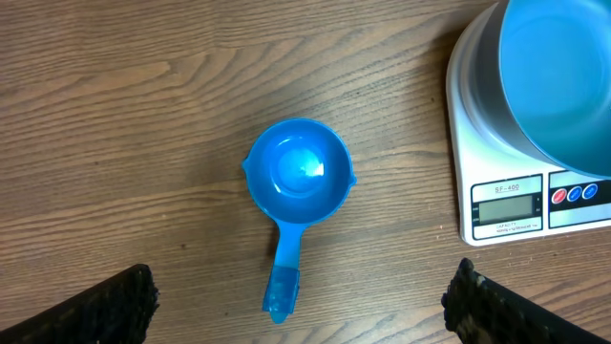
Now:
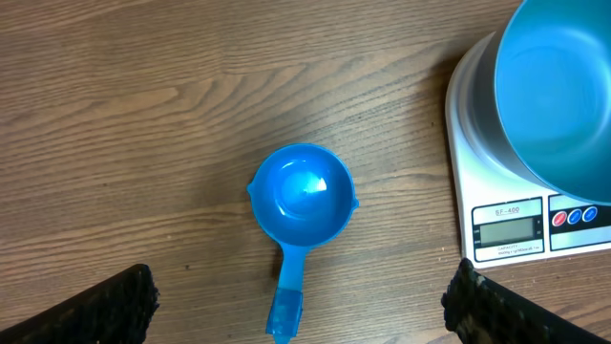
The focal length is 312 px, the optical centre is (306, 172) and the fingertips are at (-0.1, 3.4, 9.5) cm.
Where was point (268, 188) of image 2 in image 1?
[263, 165]
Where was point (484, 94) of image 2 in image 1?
[487, 68]
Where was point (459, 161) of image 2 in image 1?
[459, 137]
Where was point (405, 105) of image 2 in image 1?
[404, 80]
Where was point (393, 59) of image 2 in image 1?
[393, 32]
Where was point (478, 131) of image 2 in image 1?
[480, 107]
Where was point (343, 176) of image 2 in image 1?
[340, 153]
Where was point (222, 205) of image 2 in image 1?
[218, 184]
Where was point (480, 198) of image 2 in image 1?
[480, 175]
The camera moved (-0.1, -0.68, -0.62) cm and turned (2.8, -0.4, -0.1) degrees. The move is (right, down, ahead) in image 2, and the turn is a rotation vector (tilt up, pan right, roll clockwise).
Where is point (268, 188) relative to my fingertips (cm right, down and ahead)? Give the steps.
In image 1: (263, 165)
Lens distortion: small
With the camera's turn undone = (263, 165) rotated by (-2.8, 0.4, 0.1) degrees = (265, 180)
Parallax in y = 180 - 188 = -8 px, too small to triangulate
Depth by eye ~ 29.0 cm
Right of the camera = (x - centre x) * depth / focal length = (268 - 306) * 29.0 / 312 = -3.5 cm
Down from the camera = (y - centre y) * depth / focal length = (188 - 172) * 29.0 / 312 = 1.5 cm
From the fingertips = (right, down, depth) - fingertips = (-3.5, 1.5, 29.0) - (-0.1, 3.4, 9.5) = (-3.4, -1.9, 19.5) cm
Would the fingertips close on that exact spot? no
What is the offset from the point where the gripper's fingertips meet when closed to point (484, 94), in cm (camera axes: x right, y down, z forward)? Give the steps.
In image 1: (487, 68)
Lens distortion: small
With the camera's turn undone = (487, 68) rotated by (-2.8, 0.4, 0.1) degrees = (487, 85)
Parallax in y = 85 - 94 = -9 px, too small to triangulate
Depth by eye ~ 22.0 cm
Right of the camera ~ 12.7 cm
Down from the camera ~ -5.6 cm
From the fingertips = (right, down, depth) - fingertips = (12.7, -5.6, 22.0) - (-0.1, 3.4, 9.5) = (12.8, -9.0, 12.5) cm
Would the fingertips close on that exact spot? no
